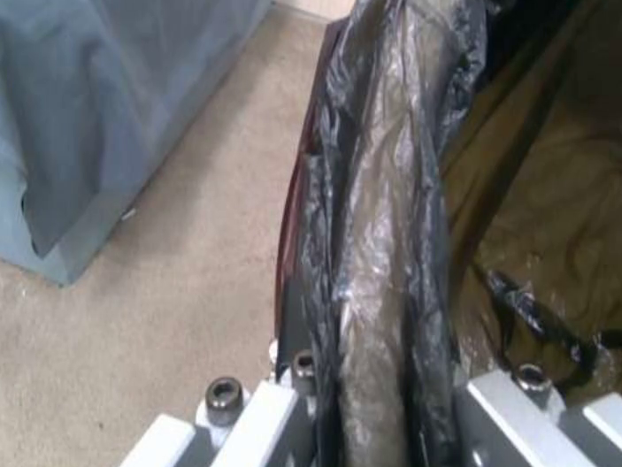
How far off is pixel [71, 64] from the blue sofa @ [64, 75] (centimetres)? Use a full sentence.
The distance from the blue sofa @ [64, 75] to pixel [71, 64] is 1.0 centimetres.
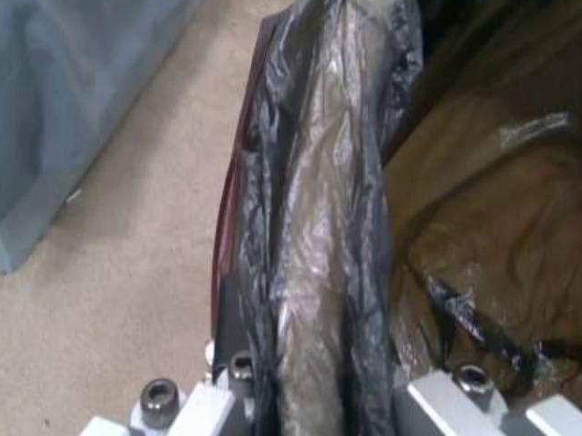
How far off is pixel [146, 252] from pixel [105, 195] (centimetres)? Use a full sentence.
The distance from pixel [105, 195] to pixel [146, 252] is 9.6 centimetres.
